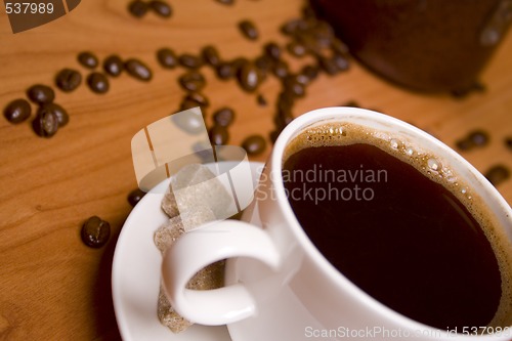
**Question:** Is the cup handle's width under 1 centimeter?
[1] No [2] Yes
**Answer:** [1]

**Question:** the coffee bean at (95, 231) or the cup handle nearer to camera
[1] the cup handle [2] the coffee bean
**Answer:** [1]

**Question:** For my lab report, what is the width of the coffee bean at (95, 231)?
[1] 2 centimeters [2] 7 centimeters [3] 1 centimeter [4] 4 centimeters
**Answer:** [3]

